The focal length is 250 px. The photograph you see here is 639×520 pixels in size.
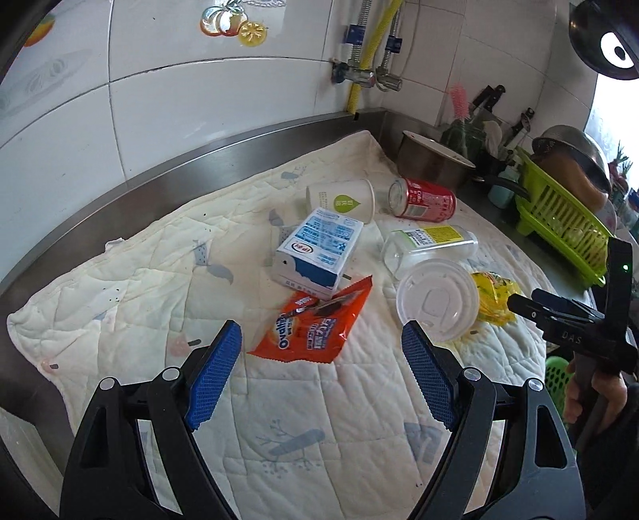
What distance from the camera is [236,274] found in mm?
267

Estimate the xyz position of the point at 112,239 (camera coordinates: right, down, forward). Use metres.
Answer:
(-0.207, -0.019, 0.178)

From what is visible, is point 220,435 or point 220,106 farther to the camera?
point 220,106

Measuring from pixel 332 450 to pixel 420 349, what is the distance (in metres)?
0.137

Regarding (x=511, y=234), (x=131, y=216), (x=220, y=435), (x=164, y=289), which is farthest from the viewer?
(x=511, y=234)

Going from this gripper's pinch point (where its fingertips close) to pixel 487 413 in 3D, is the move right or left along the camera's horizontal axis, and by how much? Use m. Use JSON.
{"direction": "right", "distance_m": 0.050}

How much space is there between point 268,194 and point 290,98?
0.519 feet

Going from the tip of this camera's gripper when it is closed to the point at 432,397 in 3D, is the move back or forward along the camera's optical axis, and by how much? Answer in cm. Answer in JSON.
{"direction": "back", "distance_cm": 5.4}

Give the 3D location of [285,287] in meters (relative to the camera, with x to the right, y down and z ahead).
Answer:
(-0.040, 0.031, 0.267)

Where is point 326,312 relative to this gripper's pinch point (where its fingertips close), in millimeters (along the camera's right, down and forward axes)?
(4, 8, 63)

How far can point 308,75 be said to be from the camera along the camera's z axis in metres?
0.318

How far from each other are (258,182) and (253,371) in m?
0.245

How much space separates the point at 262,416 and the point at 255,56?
1.273ft

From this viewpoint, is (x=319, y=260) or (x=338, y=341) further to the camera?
(x=319, y=260)

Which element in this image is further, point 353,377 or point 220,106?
point 220,106

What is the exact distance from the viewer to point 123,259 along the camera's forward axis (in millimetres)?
179

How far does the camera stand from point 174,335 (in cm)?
20.3

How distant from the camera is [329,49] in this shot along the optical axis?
1.005 feet

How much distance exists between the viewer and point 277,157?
339mm

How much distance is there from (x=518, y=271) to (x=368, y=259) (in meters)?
0.299

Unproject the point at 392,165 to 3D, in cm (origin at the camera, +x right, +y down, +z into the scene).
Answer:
(17.0, -22.3, 54.6)

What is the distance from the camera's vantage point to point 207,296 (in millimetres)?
241

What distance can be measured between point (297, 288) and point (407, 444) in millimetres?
192

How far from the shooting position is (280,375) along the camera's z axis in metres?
0.199

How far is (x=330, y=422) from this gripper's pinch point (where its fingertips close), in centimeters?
11.2

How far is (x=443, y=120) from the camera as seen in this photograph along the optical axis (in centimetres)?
54.3

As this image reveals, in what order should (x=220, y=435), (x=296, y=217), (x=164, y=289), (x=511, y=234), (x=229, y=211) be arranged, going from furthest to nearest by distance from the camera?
(x=511, y=234) → (x=296, y=217) → (x=229, y=211) → (x=164, y=289) → (x=220, y=435)
